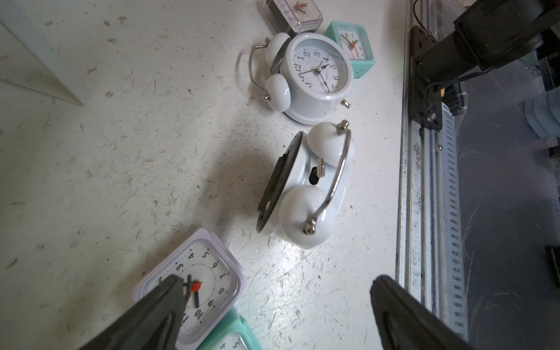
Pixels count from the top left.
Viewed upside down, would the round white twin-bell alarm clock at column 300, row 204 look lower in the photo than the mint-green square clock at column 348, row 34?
no
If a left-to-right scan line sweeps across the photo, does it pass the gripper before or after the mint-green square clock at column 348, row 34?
before
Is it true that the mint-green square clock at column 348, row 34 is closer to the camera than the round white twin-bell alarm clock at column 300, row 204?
no
